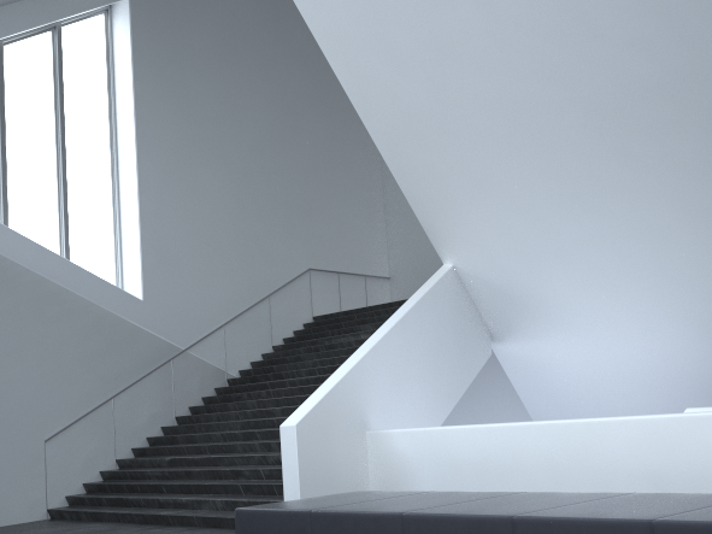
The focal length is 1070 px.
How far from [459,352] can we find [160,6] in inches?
373

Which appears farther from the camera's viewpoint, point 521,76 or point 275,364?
point 275,364

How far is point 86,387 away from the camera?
18823mm

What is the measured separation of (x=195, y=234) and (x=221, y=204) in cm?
107

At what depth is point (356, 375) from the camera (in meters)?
14.3

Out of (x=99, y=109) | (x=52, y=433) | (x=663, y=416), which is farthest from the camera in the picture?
(x=99, y=109)

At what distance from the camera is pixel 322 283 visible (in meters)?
24.9

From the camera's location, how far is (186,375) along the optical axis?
68.4 ft

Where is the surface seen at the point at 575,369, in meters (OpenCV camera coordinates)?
(3.86, 1.80, 18.58)

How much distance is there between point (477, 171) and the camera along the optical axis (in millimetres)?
15184

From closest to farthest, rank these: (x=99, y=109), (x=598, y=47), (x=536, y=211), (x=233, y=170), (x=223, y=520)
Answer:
1. (x=598, y=47)
2. (x=223, y=520)
3. (x=536, y=211)
4. (x=99, y=109)
5. (x=233, y=170)

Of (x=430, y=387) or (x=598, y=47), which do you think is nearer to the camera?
(x=598, y=47)

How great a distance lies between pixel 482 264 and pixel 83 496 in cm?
753

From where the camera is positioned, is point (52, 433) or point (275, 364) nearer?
point (52, 433)

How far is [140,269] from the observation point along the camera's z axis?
799 inches

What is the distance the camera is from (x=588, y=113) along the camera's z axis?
12593mm

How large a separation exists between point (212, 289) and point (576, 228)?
30.3 feet

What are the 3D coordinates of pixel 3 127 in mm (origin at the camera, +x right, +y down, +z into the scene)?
(-6019, -2390, 18773)

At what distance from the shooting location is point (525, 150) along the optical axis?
45.9 ft

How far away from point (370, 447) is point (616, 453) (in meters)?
4.08

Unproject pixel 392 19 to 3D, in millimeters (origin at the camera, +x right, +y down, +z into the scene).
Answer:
(460, -3108, 13475)

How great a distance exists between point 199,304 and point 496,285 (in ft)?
21.6

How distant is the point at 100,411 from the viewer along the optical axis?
19.0 m
